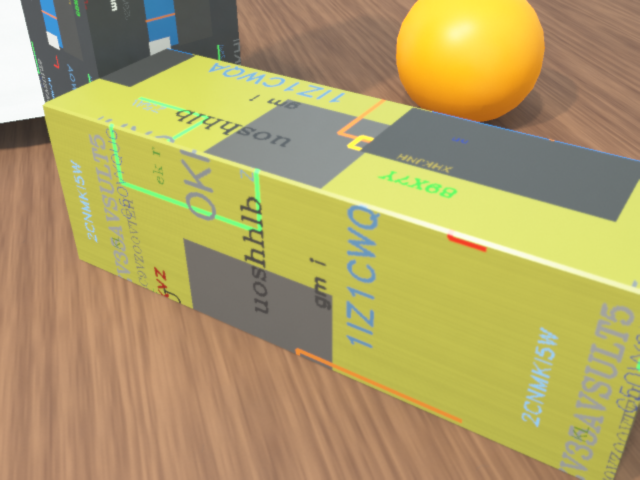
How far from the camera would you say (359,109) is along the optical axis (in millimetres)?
252

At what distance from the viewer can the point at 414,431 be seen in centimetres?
22.3

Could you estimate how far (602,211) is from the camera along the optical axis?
0.197 meters

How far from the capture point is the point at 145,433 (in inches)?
8.82

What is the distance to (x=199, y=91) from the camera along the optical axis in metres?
0.266

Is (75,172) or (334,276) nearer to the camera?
(334,276)

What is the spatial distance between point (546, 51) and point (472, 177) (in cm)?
31.2

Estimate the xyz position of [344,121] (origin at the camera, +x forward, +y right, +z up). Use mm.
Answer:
(244, 8, 39)

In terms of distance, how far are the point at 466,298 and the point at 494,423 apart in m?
0.043

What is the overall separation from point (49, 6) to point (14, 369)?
0.508 ft

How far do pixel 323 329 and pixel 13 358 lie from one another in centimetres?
10.8

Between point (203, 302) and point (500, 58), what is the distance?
191mm

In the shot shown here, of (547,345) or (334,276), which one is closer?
(547,345)

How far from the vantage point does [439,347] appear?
21.2cm

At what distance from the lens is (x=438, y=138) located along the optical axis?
0.233 meters

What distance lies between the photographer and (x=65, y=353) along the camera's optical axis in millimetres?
253

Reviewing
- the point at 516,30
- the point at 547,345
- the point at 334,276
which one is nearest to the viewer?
the point at 547,345

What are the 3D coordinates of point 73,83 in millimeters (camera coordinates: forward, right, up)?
(322, -108, 68)

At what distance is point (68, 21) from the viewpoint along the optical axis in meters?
0.301

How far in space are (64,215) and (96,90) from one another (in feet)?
0.261

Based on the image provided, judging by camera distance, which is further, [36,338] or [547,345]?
[36,338]

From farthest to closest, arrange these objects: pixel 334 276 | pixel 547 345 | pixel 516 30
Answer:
pixel 516 30 → pixel 334 276 → pixel 547 345

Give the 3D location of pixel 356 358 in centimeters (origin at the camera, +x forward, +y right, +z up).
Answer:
(23.5, 1.2, -3.8)
